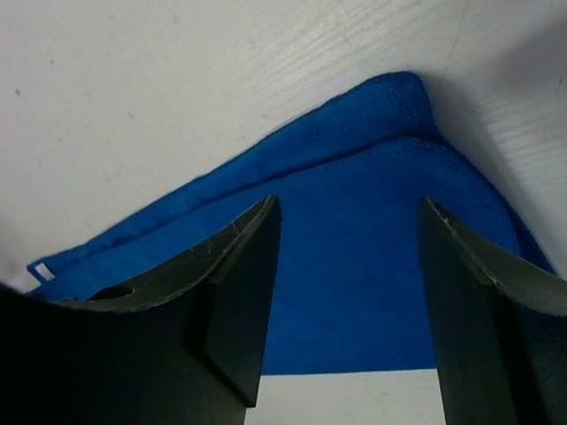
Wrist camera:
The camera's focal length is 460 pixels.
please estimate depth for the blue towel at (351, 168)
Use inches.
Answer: 8.4 inches.
